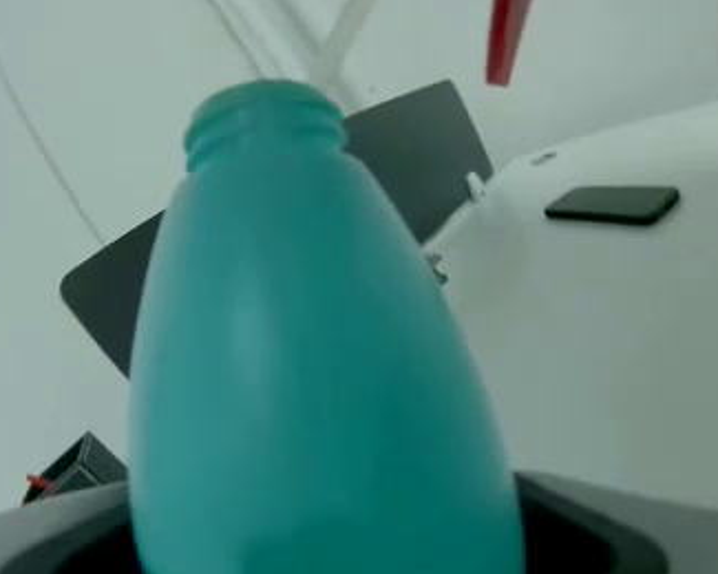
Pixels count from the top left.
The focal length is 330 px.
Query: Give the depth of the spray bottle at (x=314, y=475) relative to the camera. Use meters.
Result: 0.051 meters
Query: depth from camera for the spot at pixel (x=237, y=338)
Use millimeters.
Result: 59 millimeters
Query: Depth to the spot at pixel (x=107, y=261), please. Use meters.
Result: 0.278 meters
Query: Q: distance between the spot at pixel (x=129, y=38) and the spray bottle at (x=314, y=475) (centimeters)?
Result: 84.3 centimeters
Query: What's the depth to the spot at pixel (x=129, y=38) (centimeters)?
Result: 50.7 centimeters
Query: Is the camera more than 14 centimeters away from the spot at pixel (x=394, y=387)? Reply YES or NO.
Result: NO
